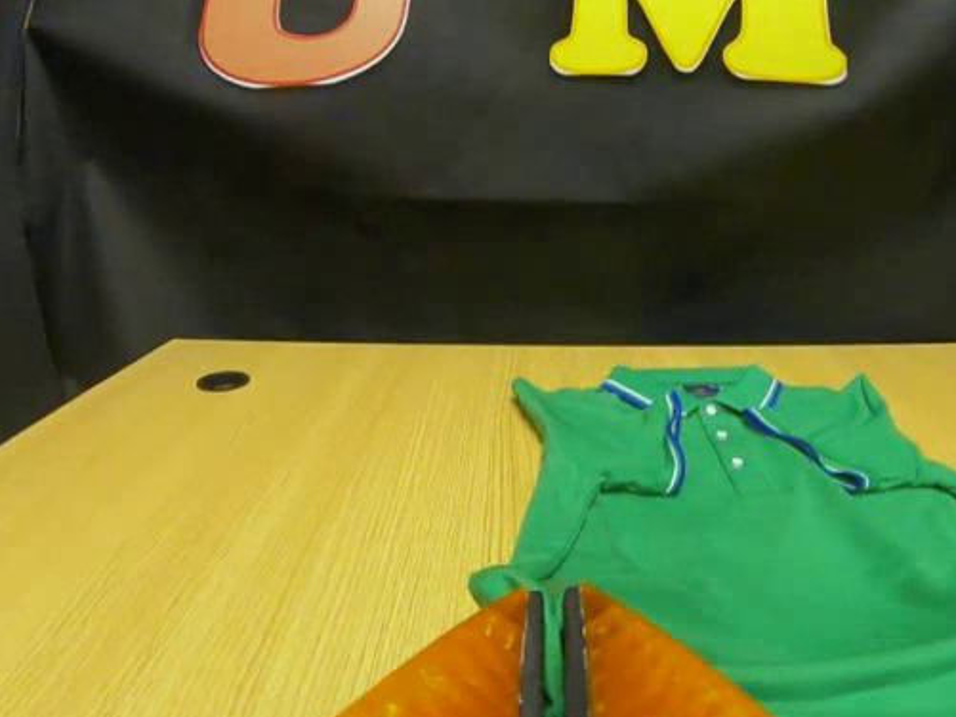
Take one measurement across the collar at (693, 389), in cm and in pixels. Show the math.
Physical size ≈ 16.4 cm
Edge pixels: (603, 389), (781, 389)
Apparent size = 781 - 603 = 178 px
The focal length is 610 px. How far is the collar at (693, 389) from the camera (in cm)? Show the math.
Depth = focal length × physical size / apparent size = 610 × 16.4 / 178 = 56.2 cm
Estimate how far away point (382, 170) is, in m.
0.641
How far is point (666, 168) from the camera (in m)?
0.632
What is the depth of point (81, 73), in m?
0.582
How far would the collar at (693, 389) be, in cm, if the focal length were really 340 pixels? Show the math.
Depth = focal length × physical size / apparent size = 340 × 16.4 / 178 = 31.3 cm
